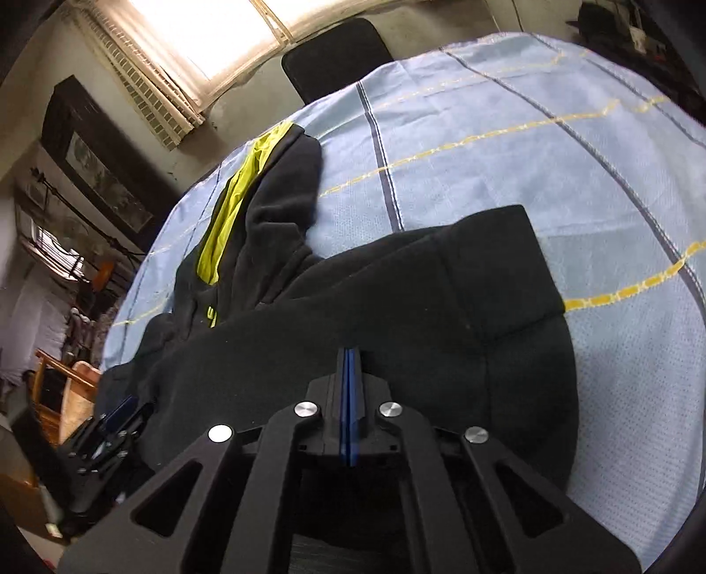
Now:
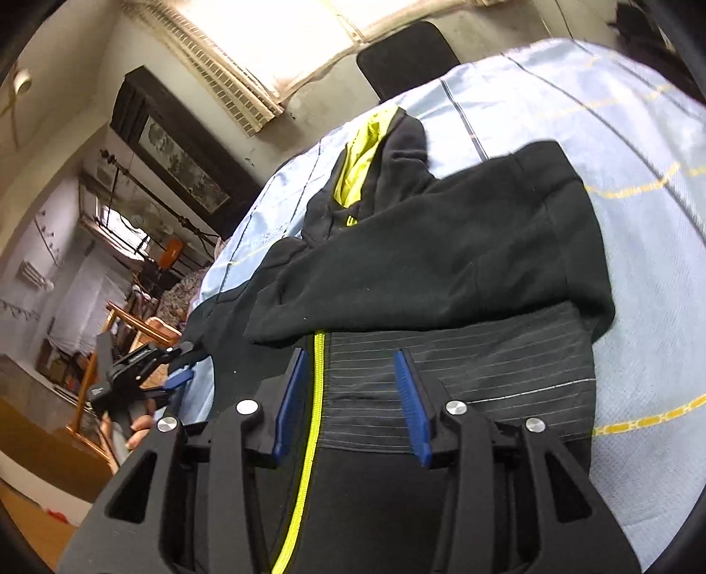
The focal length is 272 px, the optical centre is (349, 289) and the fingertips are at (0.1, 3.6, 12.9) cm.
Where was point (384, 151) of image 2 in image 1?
[249, 207]
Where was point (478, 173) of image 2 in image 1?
[369, 269]
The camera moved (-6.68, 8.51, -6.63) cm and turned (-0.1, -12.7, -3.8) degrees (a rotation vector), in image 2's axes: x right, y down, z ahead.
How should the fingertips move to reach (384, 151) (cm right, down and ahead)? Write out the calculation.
In image 1: (249, 207)
Lens distortion: too large to triangulate
Estimated depth ≈ 27.2 cm
Right of the camera ≈ 3.8 cm
Down from the camera ≈ -15.3 cm
From the fingertips = (right, down, depth) - fingertips = (3.8, -15.3, 27.2) - (0.1, 3.6, 12.9) = (3.7, -18.9, 14.3) cm
Would the fingertips close on that exact spot? no
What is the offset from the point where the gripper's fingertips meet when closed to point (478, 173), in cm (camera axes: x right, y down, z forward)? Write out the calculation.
In image 1: (369, 269)
Lens distortion: too large to triangulate
Estimated depth ≈ 18.3 cm
Right of the camera ≈ 10.1 cm
Down from the camera ≈ -9.1 cm
From the fingertips = (right, down, depth) - fingertips = (10.1, -9.1, 18.3) - (0.1, 3.6, 12.9) = (10.0, -12.7, 5.4) cm
Would the fingertips close on that exact spot? no
